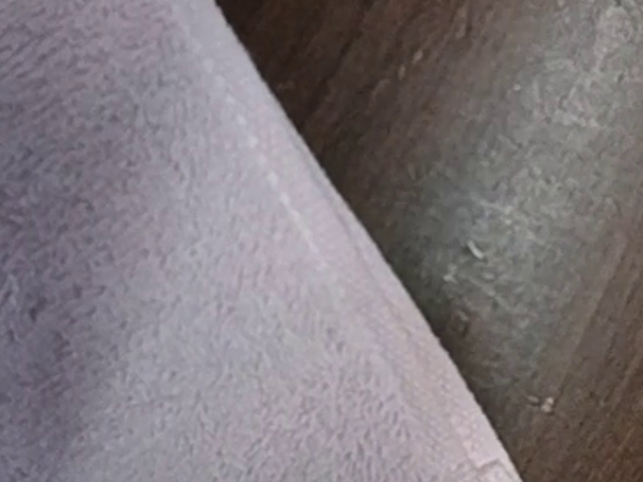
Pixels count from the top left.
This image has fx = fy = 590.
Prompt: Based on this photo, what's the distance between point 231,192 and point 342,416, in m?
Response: about 0.041 meters

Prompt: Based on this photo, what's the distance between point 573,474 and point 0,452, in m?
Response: about 0.111 meters

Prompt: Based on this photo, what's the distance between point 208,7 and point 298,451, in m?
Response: about 0.073 meters

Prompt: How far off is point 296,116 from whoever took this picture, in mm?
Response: about 94 millimeters

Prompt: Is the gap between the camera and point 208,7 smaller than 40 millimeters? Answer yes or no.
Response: no

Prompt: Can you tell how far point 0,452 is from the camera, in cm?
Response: about 9.3 centimeters

